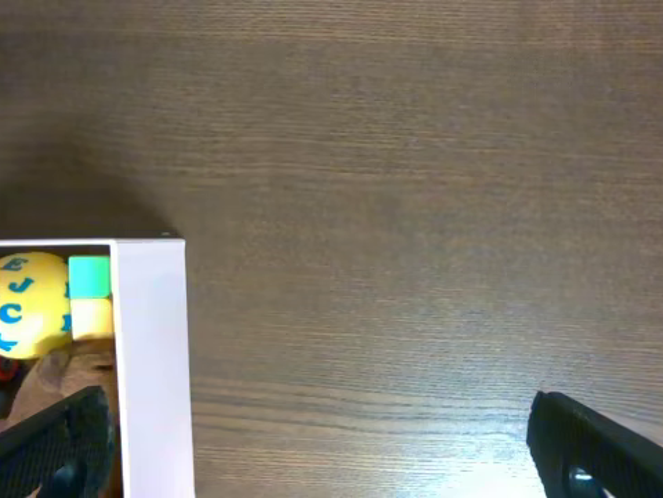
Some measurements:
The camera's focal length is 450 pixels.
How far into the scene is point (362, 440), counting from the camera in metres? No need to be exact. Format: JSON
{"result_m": 0.32}

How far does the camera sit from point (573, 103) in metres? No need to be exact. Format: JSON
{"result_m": 0.31}

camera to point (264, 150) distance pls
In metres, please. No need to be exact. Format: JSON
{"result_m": 0.31}

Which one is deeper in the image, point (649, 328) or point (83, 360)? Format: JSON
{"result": "point (649, 328)"}

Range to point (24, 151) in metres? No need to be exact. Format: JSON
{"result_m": 0.31}

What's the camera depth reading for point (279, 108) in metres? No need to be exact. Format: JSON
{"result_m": 0.31}

